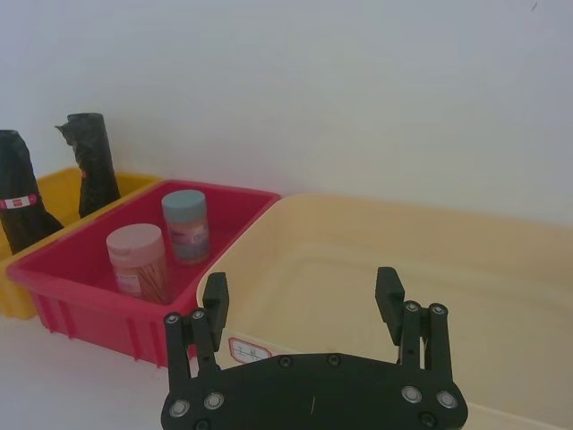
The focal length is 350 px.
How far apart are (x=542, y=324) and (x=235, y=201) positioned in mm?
356

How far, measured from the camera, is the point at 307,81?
1.227 ft

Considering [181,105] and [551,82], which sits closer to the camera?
[551,82]

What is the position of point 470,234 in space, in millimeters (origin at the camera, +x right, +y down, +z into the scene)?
(200, 20, 377)

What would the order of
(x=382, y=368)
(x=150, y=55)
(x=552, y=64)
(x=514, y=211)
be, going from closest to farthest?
(x=382, y=368)
(x=552, y=64)
(x=514, y=211)
(x=150, y=55)

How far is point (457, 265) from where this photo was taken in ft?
1.298

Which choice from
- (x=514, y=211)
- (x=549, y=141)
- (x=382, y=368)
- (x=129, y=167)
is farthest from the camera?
(x=129, y=167)

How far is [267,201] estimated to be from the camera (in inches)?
17.47

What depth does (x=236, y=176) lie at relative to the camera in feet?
1.543

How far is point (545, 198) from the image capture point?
0.349 metres

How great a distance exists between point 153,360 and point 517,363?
12.28 inches

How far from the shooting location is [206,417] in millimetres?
102

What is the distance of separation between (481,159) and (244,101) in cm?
26.4

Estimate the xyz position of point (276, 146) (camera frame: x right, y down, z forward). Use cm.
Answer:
(-1.0, -8.4, 42.9)

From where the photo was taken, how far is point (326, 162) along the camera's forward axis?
416 mm

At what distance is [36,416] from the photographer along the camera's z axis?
0.883 feet

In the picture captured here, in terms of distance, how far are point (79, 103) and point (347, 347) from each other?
0.495 m

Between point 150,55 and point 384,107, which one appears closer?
point 384,107

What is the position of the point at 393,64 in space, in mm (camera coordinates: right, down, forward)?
(104, -144, 333)

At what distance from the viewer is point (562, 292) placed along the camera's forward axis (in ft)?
1.173

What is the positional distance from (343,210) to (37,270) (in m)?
0.320

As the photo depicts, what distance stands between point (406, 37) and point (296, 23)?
0.105m

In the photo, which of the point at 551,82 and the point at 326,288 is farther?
the point at 326,288
